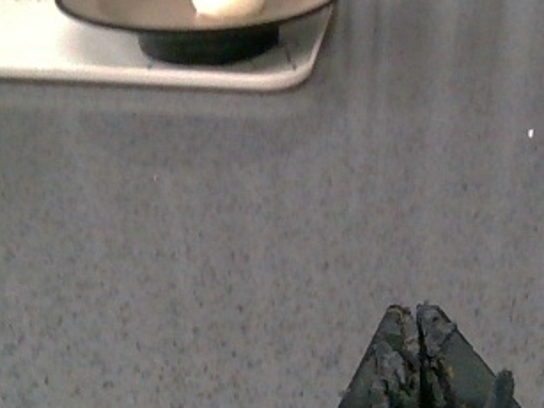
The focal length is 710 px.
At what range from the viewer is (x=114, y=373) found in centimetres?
28.9

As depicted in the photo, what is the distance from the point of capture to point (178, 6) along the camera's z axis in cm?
59.3

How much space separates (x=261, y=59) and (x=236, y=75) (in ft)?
0.167

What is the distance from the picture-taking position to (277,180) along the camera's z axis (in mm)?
403

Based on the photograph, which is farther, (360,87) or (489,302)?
(360,87)

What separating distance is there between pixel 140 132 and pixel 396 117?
16.5 cm

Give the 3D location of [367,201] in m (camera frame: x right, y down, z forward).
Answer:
(0.052, -0.002, 0.382)

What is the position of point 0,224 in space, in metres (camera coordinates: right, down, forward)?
(-0.140, 0.010, 0.380)

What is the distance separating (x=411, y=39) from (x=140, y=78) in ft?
0.737

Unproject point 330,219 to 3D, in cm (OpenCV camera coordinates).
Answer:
(3.1, 0.8, 36.9)

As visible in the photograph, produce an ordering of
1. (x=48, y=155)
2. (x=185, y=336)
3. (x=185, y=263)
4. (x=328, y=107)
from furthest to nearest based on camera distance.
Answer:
(x=328, y=107) > (x=48, y=155) > (x=185, y=263) > (x=185, y=336)

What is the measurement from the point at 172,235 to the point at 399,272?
0.116m

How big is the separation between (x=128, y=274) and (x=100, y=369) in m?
0.059

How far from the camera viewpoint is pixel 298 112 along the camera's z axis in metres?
0.472

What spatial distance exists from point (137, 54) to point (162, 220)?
0.227 m

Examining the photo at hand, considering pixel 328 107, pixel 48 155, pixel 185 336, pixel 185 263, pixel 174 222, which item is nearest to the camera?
pixel 185 336

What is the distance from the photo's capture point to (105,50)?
564 mm

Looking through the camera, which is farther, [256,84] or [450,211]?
[256,84]

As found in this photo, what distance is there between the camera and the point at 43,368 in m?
0.295

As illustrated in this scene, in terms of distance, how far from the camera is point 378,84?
0.506 metres

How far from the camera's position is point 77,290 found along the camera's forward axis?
0.333 m

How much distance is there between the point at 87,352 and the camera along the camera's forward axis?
300mm

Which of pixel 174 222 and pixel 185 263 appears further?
pixel 174 222
